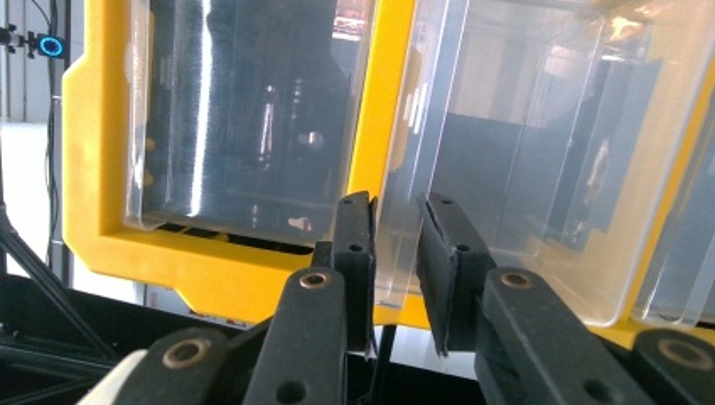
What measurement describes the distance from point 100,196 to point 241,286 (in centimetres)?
5.8

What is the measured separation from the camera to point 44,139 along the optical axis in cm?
141.1

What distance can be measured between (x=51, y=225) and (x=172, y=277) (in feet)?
5.61

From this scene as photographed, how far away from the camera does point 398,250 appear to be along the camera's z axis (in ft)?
0.34

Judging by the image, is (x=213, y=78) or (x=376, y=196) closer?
(x=376, y=196)

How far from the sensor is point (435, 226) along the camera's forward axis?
8.8 cm

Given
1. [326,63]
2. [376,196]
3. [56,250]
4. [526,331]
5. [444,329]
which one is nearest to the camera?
[526,331]

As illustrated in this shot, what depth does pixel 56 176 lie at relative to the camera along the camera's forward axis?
4.618 ft

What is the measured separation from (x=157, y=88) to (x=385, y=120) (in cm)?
8.0

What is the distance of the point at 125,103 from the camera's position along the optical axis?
4.87 inches

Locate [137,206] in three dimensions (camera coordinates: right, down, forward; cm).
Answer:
(-8.0, 0.1, 13.2)

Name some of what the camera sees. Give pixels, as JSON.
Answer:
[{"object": "clear plastic drawer", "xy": [525, 169]}]

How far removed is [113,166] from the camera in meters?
0.13

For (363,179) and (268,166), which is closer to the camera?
(363,179)

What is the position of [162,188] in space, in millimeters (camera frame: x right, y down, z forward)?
(-73, -5, 135)

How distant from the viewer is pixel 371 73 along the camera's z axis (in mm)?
119

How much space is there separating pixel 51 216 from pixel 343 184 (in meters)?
1.74

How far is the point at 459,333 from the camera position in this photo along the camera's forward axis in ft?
0.26
